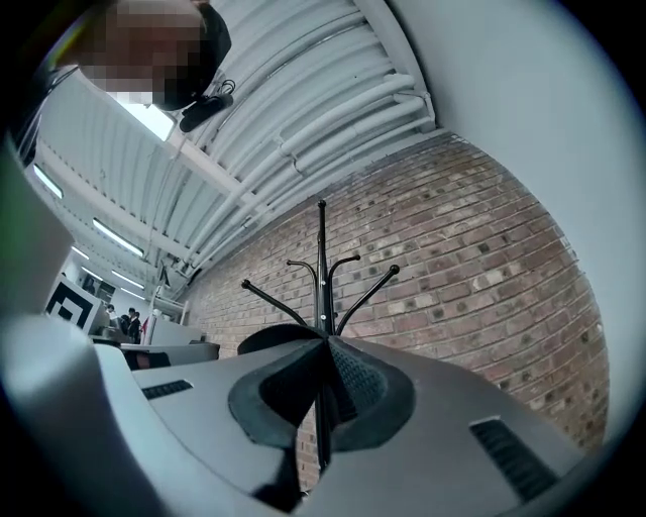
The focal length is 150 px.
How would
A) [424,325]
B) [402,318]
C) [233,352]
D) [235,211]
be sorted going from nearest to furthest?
[424,325]
[402,318]
[233,352]
[235,211]

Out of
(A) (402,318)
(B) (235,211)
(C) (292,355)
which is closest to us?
(C) (292,355)

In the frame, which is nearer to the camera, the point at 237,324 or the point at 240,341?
the point at 240,341

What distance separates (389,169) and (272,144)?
41.03 inches

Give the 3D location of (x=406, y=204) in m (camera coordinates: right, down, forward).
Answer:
(0.408, -0.281, 0.697)

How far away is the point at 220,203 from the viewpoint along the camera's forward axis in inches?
62.84

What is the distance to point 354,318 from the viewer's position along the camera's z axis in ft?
1.94

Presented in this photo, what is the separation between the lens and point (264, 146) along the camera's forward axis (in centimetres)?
115.0

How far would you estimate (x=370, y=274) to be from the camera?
64.0 centimetres

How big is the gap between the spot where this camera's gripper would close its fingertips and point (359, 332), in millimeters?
520

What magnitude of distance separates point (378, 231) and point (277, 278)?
0.69 meters

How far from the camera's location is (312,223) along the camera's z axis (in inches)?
41.41

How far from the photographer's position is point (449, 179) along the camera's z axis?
0.61 meters

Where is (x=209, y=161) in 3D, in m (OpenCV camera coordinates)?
(-1.165, -0.986, 1.141)

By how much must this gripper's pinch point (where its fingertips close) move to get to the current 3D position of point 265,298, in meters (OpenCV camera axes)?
(-0.122, 0.031, 0.203)

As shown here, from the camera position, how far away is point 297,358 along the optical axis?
0.08 m

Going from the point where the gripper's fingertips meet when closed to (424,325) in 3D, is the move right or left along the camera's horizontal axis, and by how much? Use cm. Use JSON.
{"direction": "right", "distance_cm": 34.1}

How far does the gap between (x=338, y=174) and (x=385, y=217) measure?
71.2cm

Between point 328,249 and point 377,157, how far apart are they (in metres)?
0.86

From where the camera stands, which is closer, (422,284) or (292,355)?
(292,355)

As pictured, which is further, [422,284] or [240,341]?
[240,341]

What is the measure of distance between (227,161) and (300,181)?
870 mm

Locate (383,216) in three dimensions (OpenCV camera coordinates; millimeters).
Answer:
(295, -223, 744)

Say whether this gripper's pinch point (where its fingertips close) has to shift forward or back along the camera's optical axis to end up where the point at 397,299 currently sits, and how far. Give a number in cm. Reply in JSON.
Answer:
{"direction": "forward", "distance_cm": 42.7}

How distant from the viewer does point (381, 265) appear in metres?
0.64

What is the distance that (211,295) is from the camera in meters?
1.59

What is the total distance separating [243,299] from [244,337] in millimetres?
318
